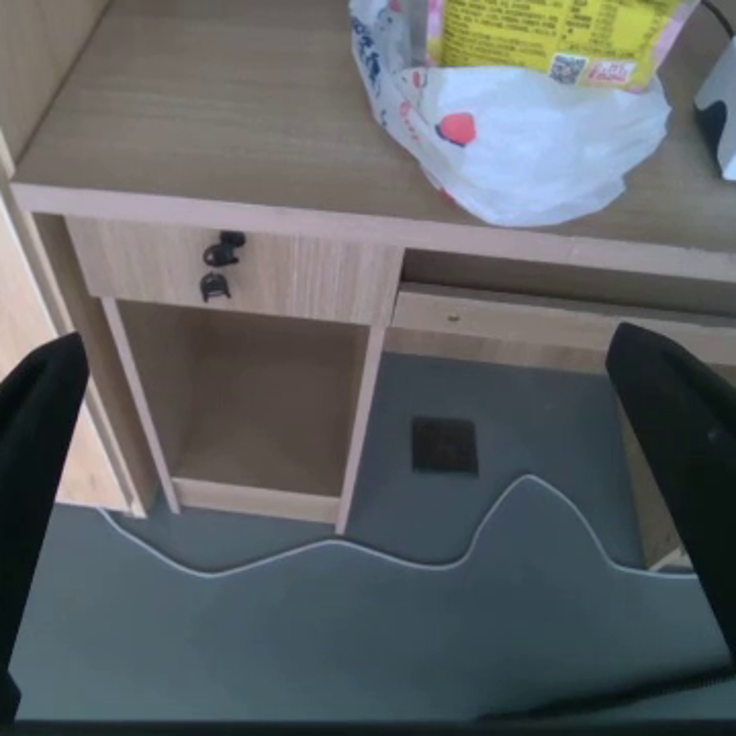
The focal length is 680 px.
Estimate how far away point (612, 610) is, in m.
1.02
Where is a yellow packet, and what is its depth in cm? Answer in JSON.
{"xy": [598, 41], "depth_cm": 45.0}
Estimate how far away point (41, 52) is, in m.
0.56
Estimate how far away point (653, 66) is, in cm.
45.8
